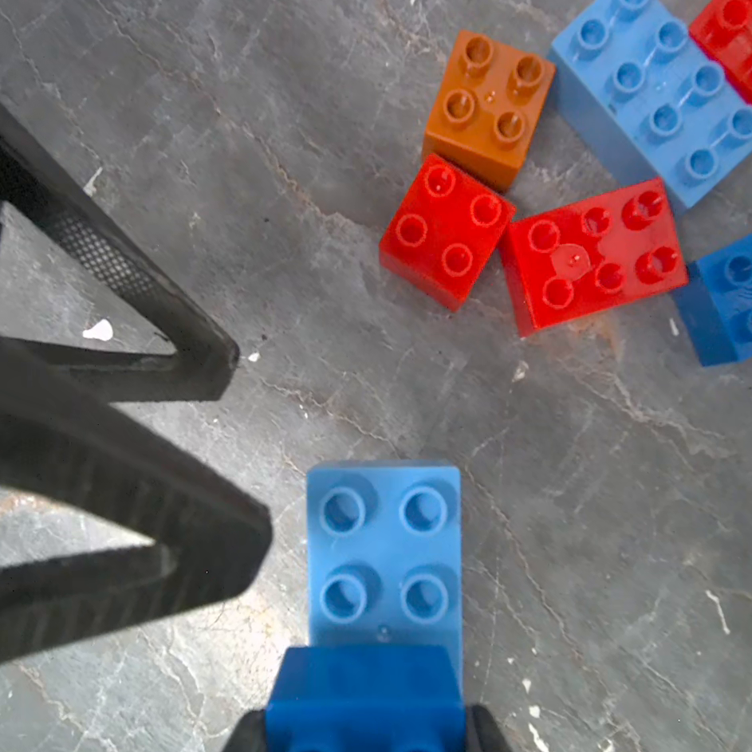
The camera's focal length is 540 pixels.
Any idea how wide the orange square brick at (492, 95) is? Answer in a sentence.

The span of the orange square brick at (492, 95) from edge to edge is 0.031 metres.

